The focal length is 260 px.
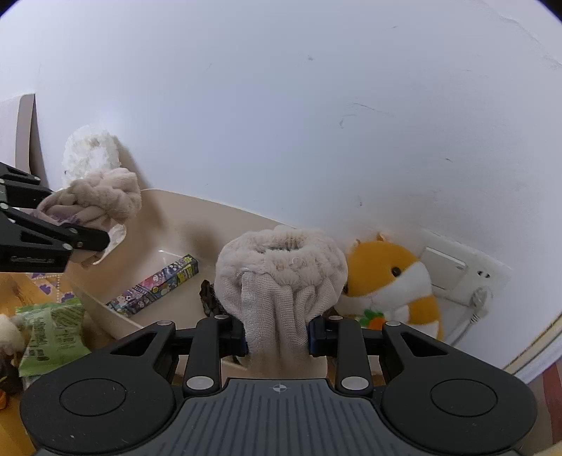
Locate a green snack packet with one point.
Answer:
[52,333]

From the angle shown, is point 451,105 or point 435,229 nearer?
point 451,105

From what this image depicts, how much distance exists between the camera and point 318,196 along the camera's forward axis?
0.299 meters

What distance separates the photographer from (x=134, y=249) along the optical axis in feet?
1.189

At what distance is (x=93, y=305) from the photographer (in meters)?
0.207

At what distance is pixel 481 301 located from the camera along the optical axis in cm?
27.7

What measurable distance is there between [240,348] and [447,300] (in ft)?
1.124

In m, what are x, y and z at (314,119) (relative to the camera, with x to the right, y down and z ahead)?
(0.038, -0.131, 0.249)

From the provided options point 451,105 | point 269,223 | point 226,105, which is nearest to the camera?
point 451,105

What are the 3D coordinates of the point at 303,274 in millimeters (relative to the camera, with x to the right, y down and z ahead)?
(11, 11, 106)

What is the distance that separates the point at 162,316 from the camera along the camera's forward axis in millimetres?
316

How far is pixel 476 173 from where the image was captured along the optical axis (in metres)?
0.218

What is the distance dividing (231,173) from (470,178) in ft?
0.930

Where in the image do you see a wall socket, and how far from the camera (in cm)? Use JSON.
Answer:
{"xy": [457, 270], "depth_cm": 28.3}

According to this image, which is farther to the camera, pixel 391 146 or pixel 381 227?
pixel 381 227

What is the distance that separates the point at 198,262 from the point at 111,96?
0.985ft

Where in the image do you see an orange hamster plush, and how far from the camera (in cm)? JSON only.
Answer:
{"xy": [397, 280], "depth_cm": 24.8}

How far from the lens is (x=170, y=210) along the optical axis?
0.366 m

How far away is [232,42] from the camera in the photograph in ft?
0.712

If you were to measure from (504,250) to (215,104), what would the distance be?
405 millimetres

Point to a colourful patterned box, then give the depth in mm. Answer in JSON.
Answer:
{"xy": [154, 288], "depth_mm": 324}
